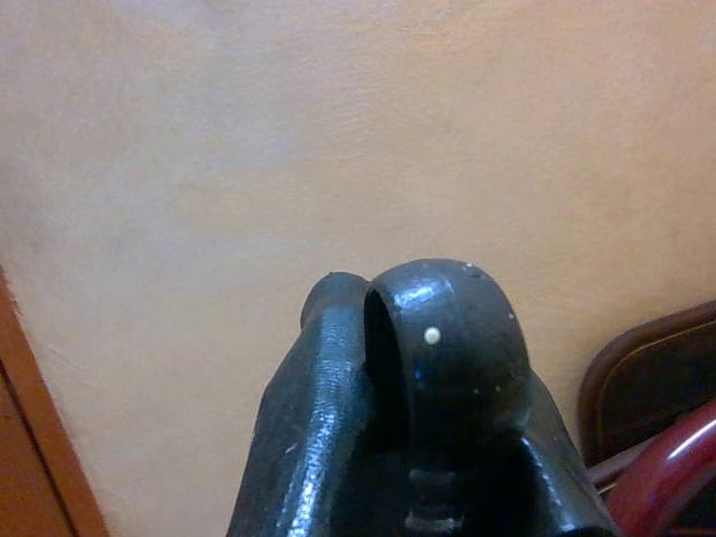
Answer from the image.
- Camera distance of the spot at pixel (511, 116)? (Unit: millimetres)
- roughly 453 millimetres
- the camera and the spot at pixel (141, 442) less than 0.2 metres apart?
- no
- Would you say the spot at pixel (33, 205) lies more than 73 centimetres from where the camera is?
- no
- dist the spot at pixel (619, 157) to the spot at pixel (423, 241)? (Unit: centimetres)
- roughly 23.2 centimetres
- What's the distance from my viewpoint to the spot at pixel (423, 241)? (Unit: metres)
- roughly 0.456 metres
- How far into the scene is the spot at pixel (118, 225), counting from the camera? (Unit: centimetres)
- roughly 42.3 centimetres
